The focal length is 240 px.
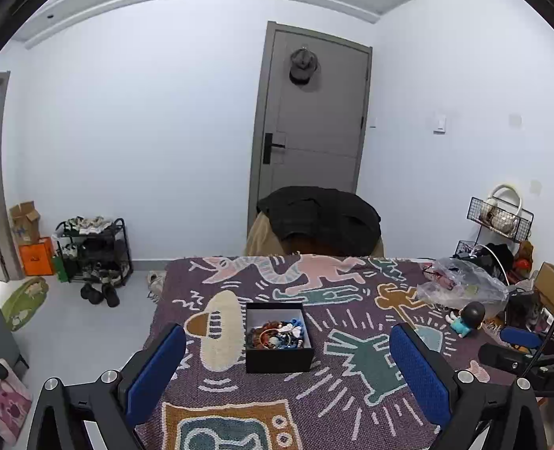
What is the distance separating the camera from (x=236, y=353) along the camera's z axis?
0.37 m

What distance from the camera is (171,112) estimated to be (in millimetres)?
1528

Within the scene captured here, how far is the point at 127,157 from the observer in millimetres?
1551

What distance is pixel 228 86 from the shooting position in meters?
1.55

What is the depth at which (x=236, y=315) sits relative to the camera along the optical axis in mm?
463

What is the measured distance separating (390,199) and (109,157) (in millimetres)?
2092

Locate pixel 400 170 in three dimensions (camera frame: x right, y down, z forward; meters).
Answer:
(0.799, -0.379, 1.429)

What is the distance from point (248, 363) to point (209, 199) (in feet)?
5.30

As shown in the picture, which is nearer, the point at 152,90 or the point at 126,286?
the point at 152,90

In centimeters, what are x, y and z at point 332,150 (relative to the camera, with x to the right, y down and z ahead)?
(43.5, -60.4, 186.5)

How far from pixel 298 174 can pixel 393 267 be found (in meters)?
1.30

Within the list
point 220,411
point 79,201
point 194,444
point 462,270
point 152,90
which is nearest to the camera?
point 194,444

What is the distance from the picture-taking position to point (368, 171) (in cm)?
180.9

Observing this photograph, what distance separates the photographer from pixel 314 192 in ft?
3.12

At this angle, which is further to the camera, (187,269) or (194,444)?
(187,269)

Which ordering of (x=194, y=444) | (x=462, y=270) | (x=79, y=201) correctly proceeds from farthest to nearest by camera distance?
(x=79, y=201) → (x=462, y=270) → (x=194, y=444)

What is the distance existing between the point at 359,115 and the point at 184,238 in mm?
1747

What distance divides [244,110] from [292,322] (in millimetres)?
1621

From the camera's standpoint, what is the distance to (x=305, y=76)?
1529mm

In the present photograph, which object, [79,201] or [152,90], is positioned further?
[79,201]

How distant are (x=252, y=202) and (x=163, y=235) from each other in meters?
0.77

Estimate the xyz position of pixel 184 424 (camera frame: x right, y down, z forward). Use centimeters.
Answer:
(-12.7, 25.5, 22.2)

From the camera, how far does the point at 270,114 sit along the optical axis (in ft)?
5.50
